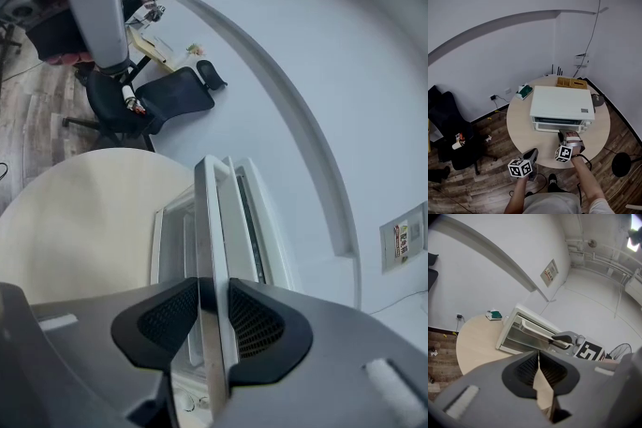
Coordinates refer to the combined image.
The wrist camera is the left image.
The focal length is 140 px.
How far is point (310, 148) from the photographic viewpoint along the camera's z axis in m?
0.851

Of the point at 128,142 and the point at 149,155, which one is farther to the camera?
the point at 128,142

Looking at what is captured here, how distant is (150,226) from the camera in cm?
33.6

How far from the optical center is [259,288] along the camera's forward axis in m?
0.087

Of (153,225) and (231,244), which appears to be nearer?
(231,244)

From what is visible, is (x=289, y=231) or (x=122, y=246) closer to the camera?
(x=122, y=246)

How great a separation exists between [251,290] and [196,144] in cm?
129.4

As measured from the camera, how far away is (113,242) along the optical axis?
24.6 cm

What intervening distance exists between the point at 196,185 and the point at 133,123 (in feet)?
3.360

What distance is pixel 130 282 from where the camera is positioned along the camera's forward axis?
0.244 metres

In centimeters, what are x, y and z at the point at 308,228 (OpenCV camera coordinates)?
(73.6, 11.9, 98.0)

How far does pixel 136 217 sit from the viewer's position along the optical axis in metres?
0.310

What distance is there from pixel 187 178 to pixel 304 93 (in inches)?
37.70

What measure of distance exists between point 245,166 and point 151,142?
1554 millimetres

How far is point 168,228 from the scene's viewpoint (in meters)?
0.312

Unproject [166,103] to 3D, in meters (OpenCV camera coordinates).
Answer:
(-0.379, -0.887, 0.934)

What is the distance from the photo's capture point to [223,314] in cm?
10.0
